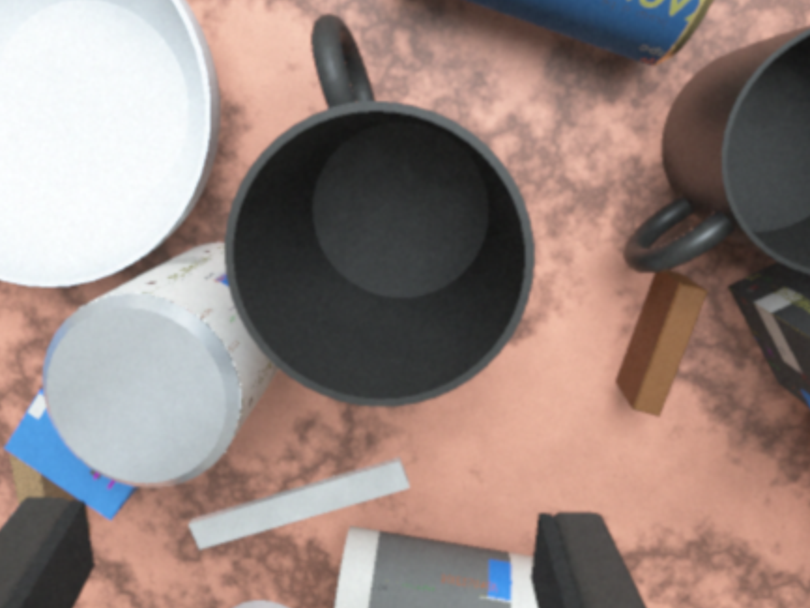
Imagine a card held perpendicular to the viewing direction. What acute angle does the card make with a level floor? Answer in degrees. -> 15 deg.
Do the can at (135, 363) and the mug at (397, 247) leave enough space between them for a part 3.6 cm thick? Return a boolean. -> False
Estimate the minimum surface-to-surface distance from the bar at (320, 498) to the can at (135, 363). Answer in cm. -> 6.3 cm.
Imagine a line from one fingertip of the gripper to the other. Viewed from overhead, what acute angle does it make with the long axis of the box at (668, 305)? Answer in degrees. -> 76 deg.
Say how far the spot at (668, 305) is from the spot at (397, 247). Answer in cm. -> 12.2 cm.
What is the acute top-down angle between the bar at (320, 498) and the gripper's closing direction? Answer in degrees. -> 22 deg.
